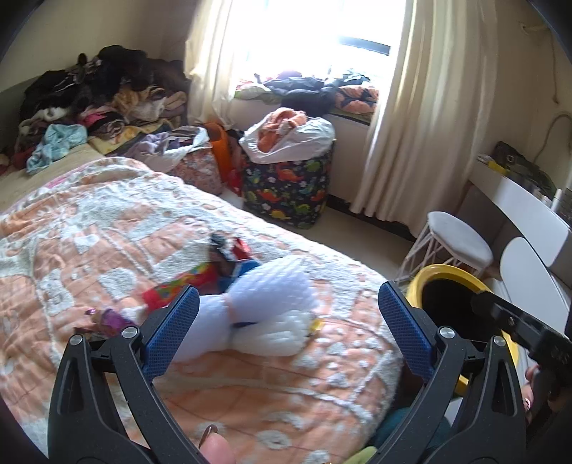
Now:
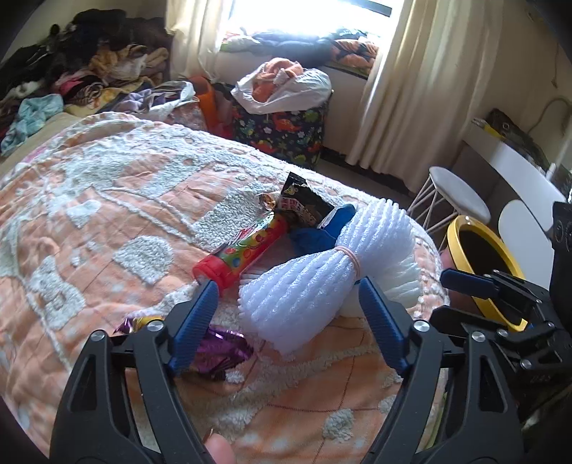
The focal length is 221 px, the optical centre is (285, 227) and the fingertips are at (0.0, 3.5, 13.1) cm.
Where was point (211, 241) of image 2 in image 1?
[164, 278]
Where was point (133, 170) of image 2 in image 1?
[126, 216]
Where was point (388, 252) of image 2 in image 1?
[265, 303]
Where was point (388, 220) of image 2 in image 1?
[276, 275]
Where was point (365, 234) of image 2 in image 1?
[246, 285]
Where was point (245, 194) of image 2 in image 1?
[200, 245]
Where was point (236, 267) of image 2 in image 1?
[165, 298]
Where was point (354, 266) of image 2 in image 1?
[229, 310]
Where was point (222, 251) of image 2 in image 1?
[161, 286]
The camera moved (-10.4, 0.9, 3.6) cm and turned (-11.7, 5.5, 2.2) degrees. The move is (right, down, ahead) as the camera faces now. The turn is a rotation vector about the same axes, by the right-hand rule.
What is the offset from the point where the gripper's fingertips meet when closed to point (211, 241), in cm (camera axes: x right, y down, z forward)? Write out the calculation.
Match in image 1: (164, 278)
Lens distortion: too large to triangulate
Estimated depth ≈ 19.9 cm
Right of the camera ≈ -6.9 cm
Down from the camera ≈ 1.3 cm
From the fingertips = (right, down, depth) - fingertips = (-6.9, 1.3, 19.9) - (0.0, 3.5, 13.1) = (-6.9, -2.2, 6.8) cm
Would the fingertips close on that exact spot? no
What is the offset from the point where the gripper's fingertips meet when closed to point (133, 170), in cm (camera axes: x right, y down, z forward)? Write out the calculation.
Match in image 1: (126, 216)
Lens distortion: too large to triangulate
Estimated depth ≈ 24.8 cm
Right of the camera ≈ -21.4 cm
Down from the camera ≈ -8.0 cm
From the fingertips = (right, down, depth) - fingertips = (-21.4, -8.0, 24.8) - (0.0, 3.5, 13.1) = (-21.4, -11.5, 11.7) cm
Would the fingertips close on that exact spot? no
